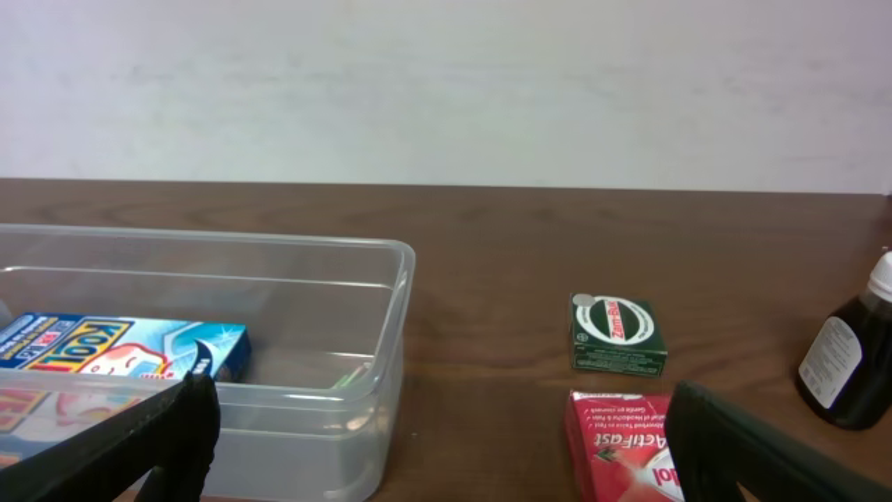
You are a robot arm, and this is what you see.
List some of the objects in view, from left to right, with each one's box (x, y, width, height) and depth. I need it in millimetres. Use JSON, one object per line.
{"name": "clear plastic bin", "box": [0, 225, 414, 276], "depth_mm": 199}
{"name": "blue box", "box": [0, 312, 251, 69], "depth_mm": 296}
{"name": "red box", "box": [564, 392, 119, 110], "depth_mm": 232}
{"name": "dark green box", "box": [570, 294, 98, 82], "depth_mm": 320}
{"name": "dark brown bottle", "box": [796, 252, 96, 177], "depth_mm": 271}

